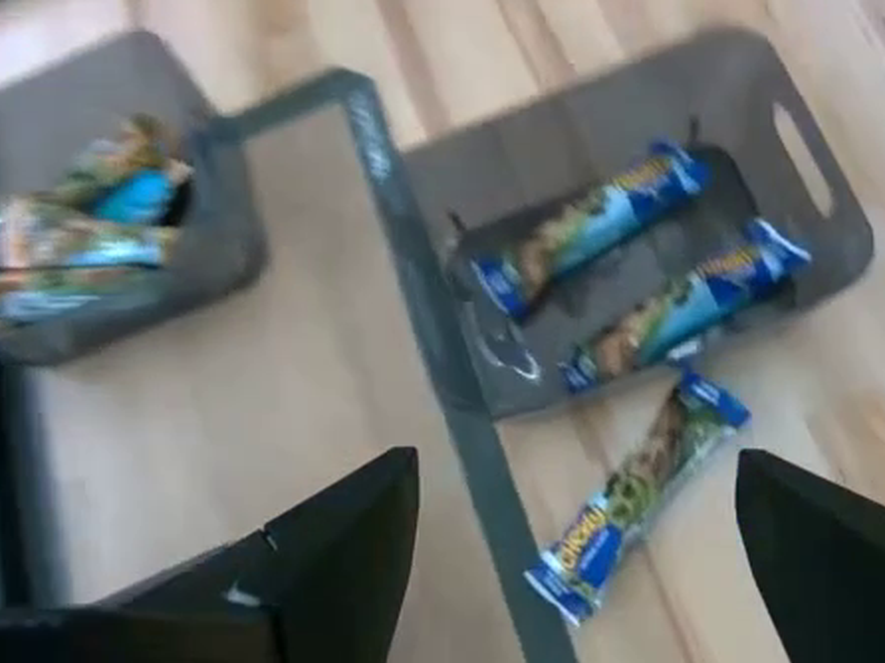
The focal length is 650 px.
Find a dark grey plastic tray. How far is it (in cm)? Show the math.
Position in the image: (506, 169)
Edges: (451, 297), (827, 147)
Size in pixels = sqrt((827 - 451)**2 + (297 - 147)**2) = 405 px
Physical size ~ 20.4 cm
Distance = focal length * physical size / size in pixels = 650 * 20.4 / 405 = 32.7 cm
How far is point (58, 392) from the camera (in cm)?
40.4
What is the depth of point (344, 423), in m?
0.37
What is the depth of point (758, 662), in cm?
30.4
